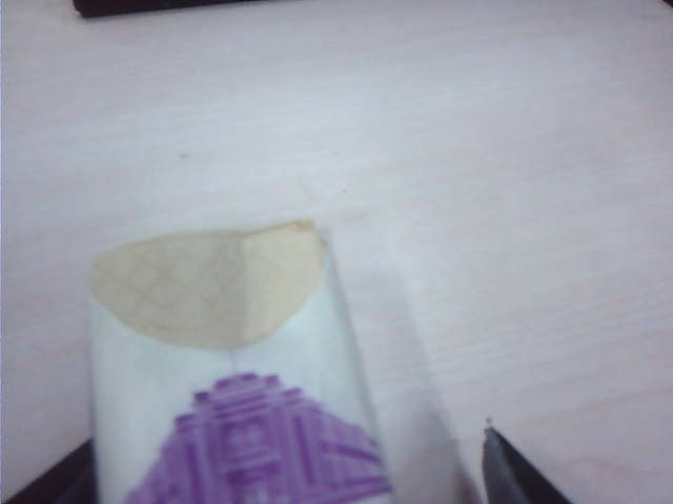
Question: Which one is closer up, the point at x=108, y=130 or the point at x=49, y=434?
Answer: the point at x=49, y=434

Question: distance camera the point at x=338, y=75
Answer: 19 centimetres

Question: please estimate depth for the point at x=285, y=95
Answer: 18 centimetres

